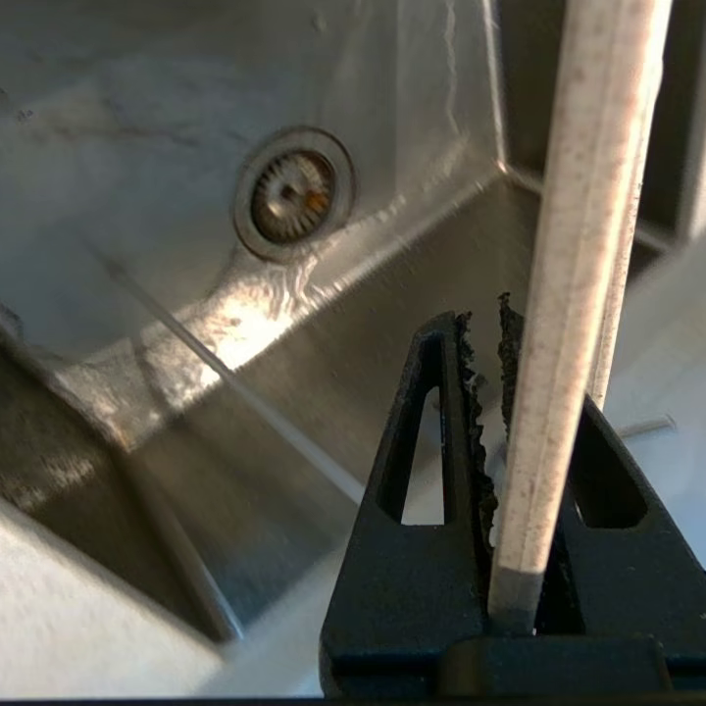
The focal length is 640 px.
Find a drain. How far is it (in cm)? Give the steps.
Location: (294, 189)
Opposite edges: (238, 229), (346, 154)
Size in the image = sqrt((346 - 238)^2 + (229 - 154)^2) = 131 px
True size ≈ 11.2 cm
Distance = focal length * true size / size in the image = 640 * 11.2 / 131 = 54.7 cm
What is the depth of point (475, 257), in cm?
60.7
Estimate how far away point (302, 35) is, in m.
0.45
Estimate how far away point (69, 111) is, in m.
0.38
